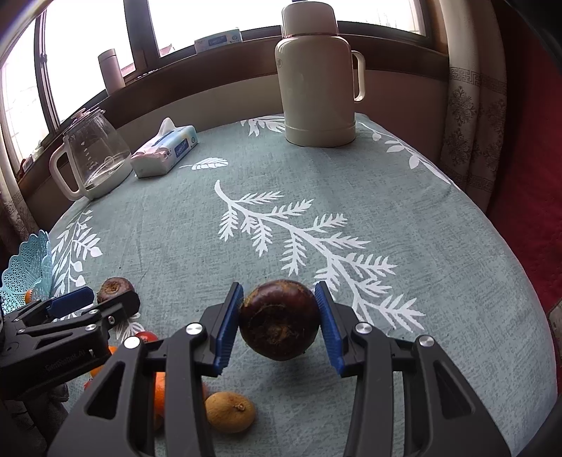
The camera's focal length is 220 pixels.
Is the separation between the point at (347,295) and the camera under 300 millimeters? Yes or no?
yes
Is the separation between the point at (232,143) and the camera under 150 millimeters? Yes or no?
no
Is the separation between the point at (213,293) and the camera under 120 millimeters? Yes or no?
no
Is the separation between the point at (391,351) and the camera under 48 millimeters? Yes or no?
no
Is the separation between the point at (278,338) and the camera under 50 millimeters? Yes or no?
no
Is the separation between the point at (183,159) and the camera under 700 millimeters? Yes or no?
yes
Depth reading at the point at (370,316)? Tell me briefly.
The point at (370,316) appears at a camera distance of 128 millimeters.
